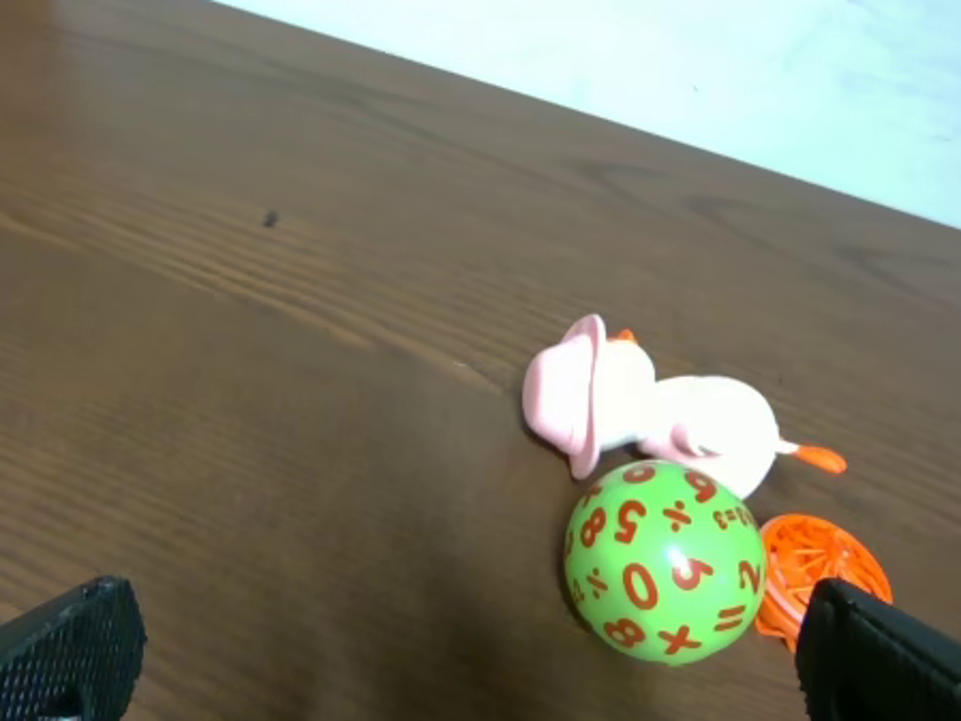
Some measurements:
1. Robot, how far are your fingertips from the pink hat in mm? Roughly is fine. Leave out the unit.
194
